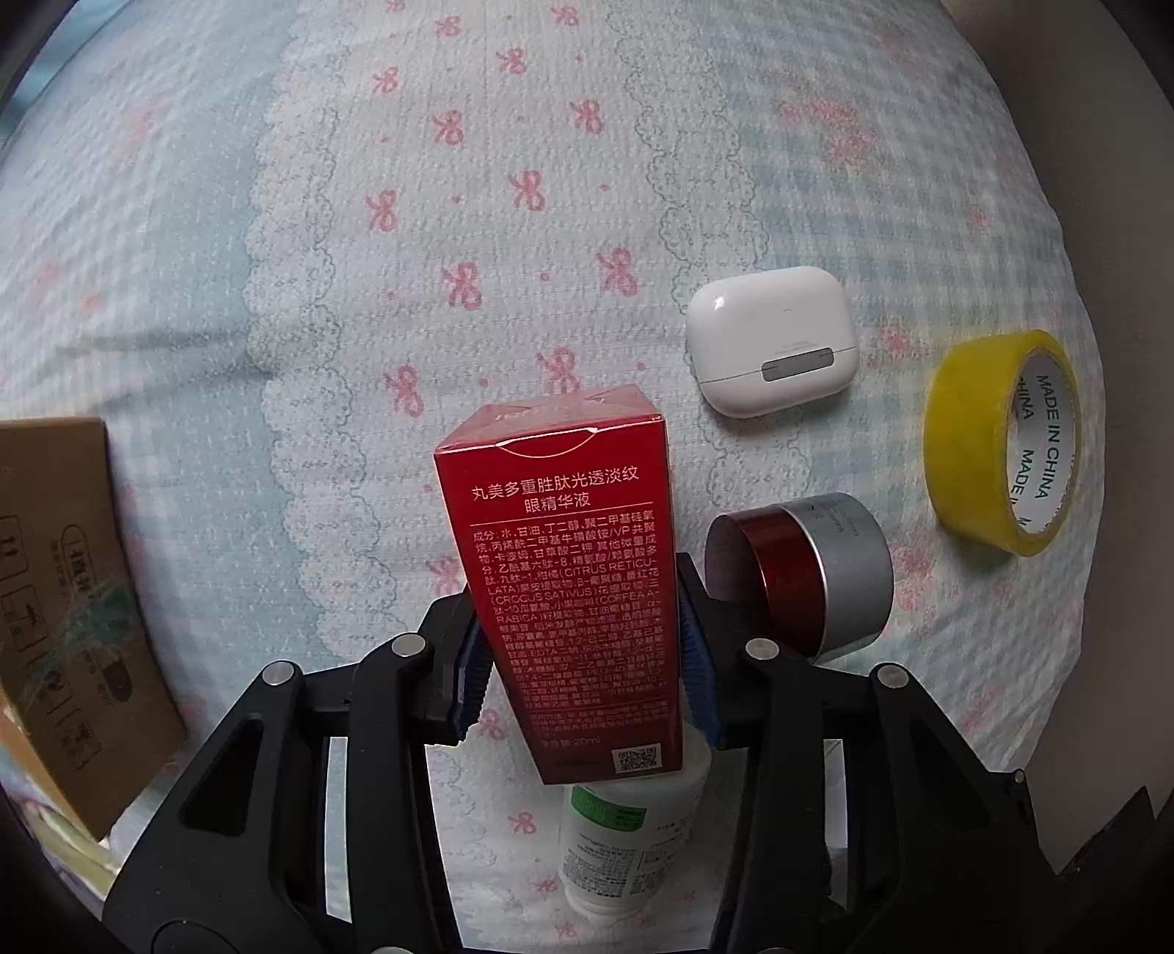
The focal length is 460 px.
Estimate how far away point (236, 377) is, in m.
0.113
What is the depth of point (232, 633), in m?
0.118
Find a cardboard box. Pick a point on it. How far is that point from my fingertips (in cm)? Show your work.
Where the fingertips would meet: at (585, 569), depth ≈ 13.1 cm
Cardboard box: at (556, 488), depth ≈ 7.6 cm
Forward = object depth - fingertip depth = 7.6 - 13.1 = -5.5 cm
Right of the fingertips ≈ -0.5 cm
Down from the fingertips ≈ -2.8 cm
Distance = sqrt(forward^2 + right^2 + down^2) = sqrt((-5.5)^2 + (-0.5)^2 + (-2.8)^2) = 6.2 cm
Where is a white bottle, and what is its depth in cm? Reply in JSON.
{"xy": [625, 829], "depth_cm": 9.5}
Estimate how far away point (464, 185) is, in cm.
11.6
